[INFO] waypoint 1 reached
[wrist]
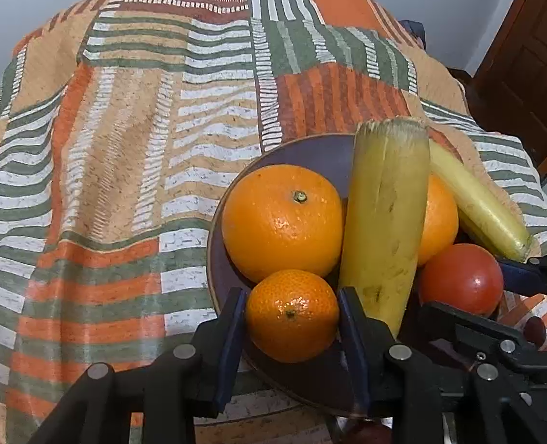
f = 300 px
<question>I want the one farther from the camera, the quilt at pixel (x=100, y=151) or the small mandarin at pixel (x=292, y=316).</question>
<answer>The quilt, by depth.</answer>
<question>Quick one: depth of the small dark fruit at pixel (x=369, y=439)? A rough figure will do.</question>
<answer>Maybe 11 cm.</answer>
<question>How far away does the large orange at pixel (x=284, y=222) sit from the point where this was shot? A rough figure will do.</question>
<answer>About 13 cm from the camera.</answer>
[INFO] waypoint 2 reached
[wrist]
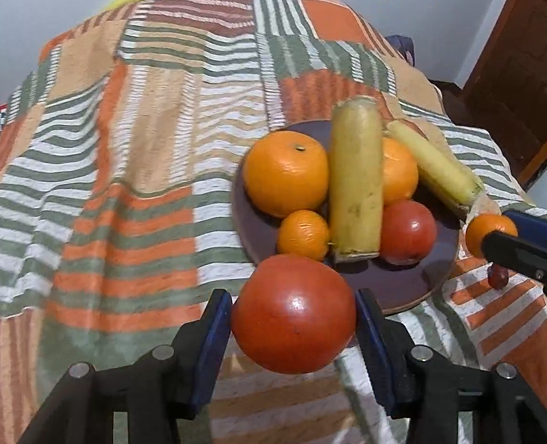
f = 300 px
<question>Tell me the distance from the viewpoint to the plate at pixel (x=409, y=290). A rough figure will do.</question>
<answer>The depth is 19 cm.</answer>
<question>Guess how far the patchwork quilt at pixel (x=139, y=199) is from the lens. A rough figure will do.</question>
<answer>That's 23 cm.</answer>
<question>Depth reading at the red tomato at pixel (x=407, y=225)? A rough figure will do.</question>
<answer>Around 19 cm.</answer>
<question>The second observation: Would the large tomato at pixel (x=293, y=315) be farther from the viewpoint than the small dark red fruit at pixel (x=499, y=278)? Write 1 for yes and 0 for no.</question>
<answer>0</answer>
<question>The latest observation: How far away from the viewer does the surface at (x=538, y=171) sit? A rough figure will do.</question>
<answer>89 cm.</answer>
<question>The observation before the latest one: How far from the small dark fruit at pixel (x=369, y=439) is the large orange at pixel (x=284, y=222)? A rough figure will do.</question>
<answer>Close to 12 cm.</answer>
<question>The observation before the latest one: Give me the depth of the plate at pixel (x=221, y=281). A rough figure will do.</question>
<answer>16 cm from the camera.</answer>
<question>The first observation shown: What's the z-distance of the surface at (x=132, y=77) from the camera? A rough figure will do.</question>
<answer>Somewhere near 25 cm.</answer>
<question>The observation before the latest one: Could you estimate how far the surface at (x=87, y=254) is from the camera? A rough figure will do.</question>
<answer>Somewhere near 16 cm.</answer>
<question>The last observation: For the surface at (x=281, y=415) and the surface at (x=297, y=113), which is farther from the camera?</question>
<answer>The surface at (x=297, y=113) sits farther back.</answer>
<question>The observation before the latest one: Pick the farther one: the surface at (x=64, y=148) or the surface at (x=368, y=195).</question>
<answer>The surface at (x=64, y=148) is more distant.</answer>
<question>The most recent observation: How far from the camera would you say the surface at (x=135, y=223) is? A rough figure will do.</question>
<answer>Depth: 21 cm.</answer>
